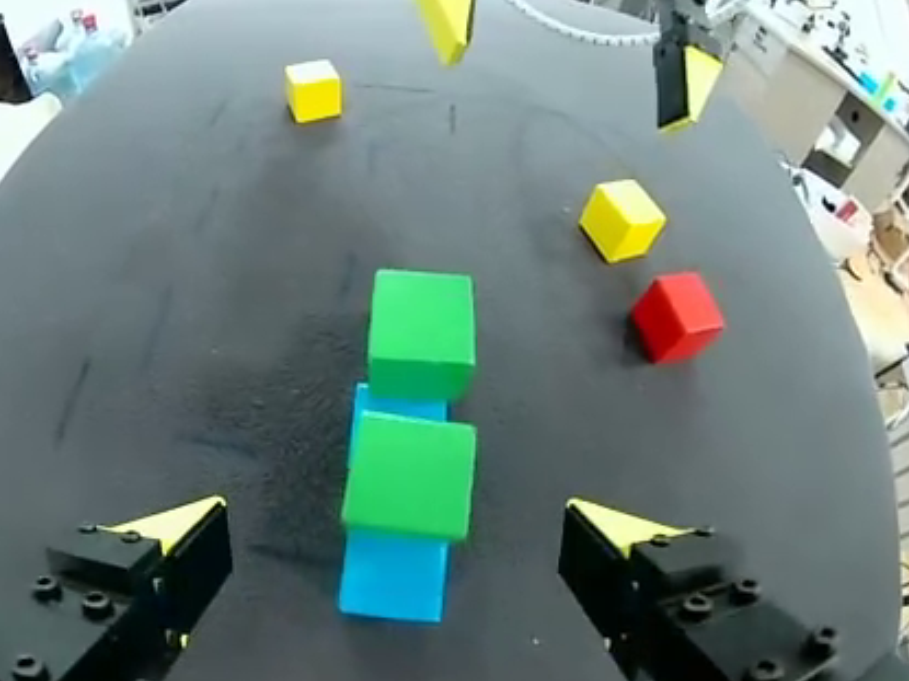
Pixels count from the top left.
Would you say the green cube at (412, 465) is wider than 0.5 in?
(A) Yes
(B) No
A
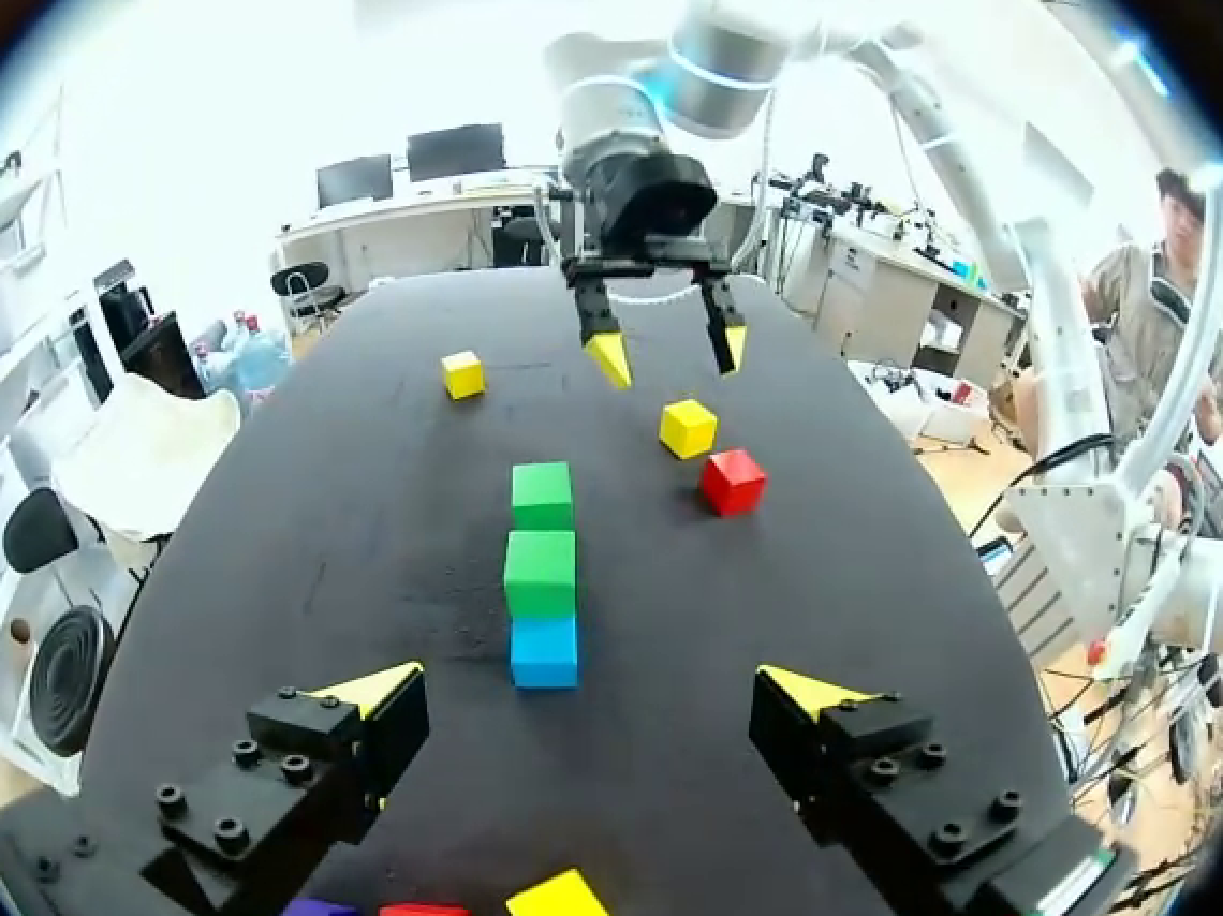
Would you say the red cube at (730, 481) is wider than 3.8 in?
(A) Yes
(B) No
B
